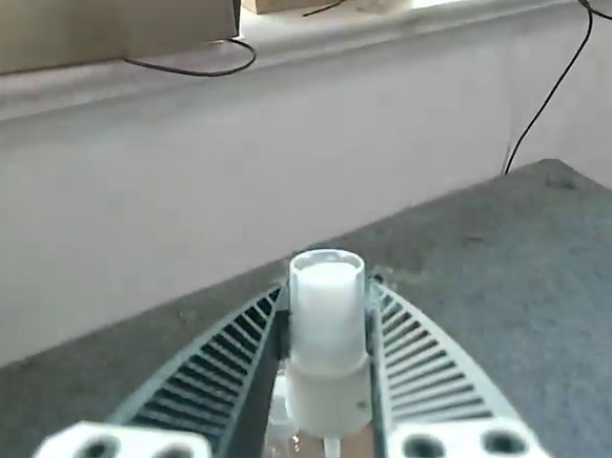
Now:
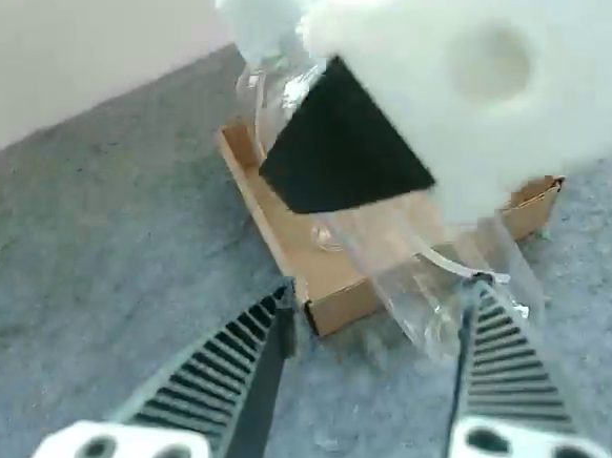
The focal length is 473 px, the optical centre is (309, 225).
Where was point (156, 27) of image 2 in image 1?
[134, 290]
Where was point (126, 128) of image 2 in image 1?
[94, 382]
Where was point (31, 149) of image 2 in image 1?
[0, 398]
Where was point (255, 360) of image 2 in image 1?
on the gripper
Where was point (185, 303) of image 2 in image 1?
out of view
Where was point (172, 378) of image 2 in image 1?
on the gripper
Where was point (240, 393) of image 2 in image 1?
on the gripper
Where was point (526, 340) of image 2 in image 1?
on the gripper
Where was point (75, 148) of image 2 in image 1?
[43, 401]
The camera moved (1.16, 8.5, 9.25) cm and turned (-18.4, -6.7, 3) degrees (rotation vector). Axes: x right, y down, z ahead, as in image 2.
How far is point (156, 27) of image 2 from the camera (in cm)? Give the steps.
Same point in image 1: (134, 290)
Lens distortion: small
Without the rotation = (134, 290) rotated by (18.4, 6.7, -3) degrees = (194, 144)
Shift in y = 144 - 27 = 117 px
Pixels from centre = 144 - 225 = -81 px
Depth = (focal length · move down - pixels from centre · move ahead) / shift = (473 · 8.5 - (-81) · 9.25) / 117 = (4020.5 - (-749.25)) / 117 = 4769.75 / 117 = 40.8 cm
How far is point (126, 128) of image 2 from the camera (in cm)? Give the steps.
Same point in image 1: (94, 382)
Lens distortion: small
Without the rotation = (94, 382) rotated by (18.4, 6.7, -3) degrees = (171, 230)
Shift in y = 230 - 128 = 102 px
Pixels from centre = 230 - 225 = 5 px
Depth = (focal length · move down - pixels from centre · move ahead) / shift = (473 · 8.5 - 5 · 9.25) / 102 = (4020.5 - 46.25) / 102 = 3974.25 / 102 = 39.0 cm
